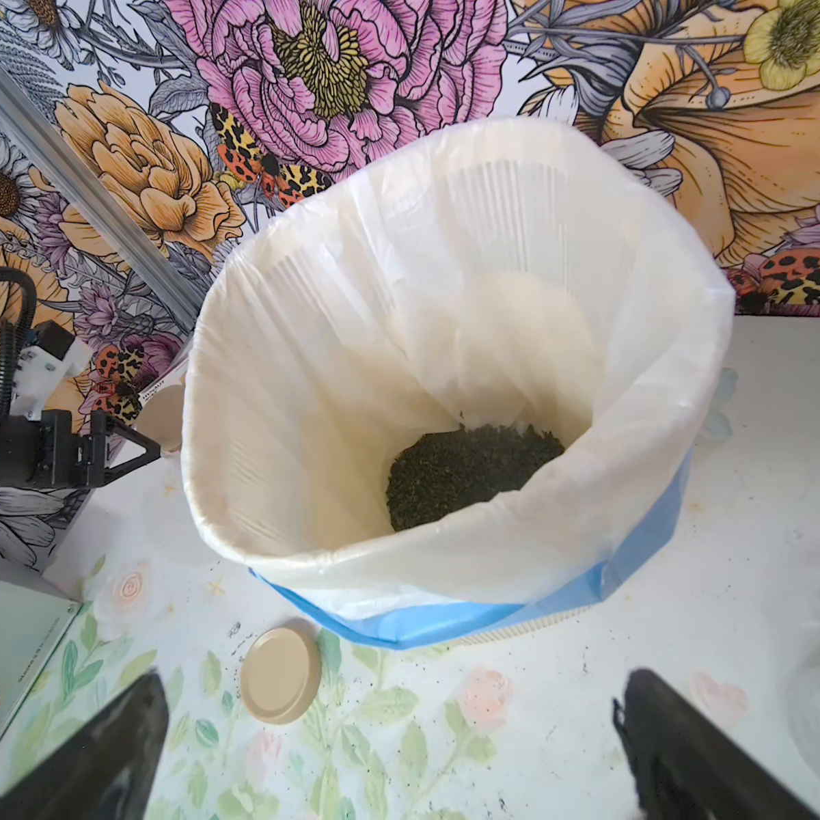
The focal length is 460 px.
To move the lid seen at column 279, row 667 to the centre of the picture, should it be slid right or left?
Right.

If the gripper visits the lid and then comes home, is the homeward part of the trip rightward as seen from the wrist camera?
Yes.

